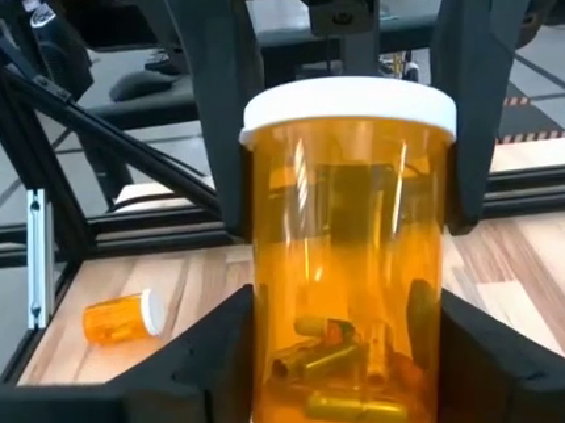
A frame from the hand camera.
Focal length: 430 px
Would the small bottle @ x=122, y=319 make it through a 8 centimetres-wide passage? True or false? true
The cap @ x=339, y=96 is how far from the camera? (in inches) 3.1 inches
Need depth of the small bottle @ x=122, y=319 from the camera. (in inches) 16.2 inches
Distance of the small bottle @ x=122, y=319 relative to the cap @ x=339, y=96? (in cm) 39.2 centimetres
